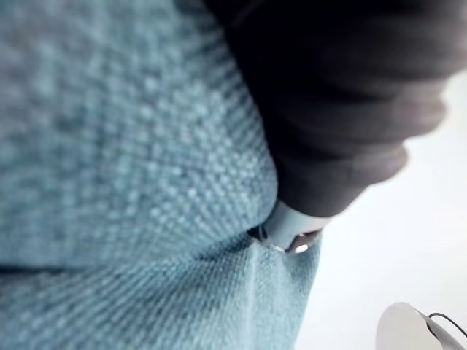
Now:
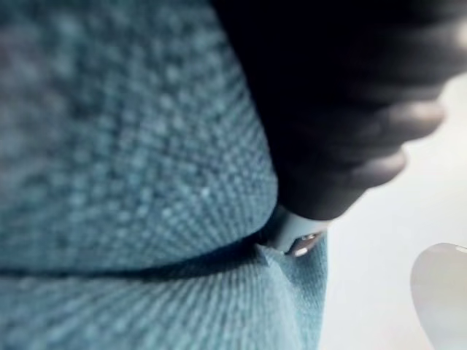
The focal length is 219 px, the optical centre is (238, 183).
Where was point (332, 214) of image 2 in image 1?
on the gripper
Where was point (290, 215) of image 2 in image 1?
on the gripper
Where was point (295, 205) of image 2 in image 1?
on the gripper
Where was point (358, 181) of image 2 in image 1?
on the gripper
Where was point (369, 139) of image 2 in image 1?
on the gripper
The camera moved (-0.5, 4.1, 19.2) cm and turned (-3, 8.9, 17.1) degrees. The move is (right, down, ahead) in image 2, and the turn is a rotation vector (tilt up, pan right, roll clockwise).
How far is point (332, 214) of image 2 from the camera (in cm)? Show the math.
Same point in image 1: it moves with the camera, so can't triangulate
Depth ≈ 7.3 cm
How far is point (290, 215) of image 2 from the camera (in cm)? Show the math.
Same point in image 1: it moves with the camera, so can't triangulate
Depth ≈ 7.6 cm
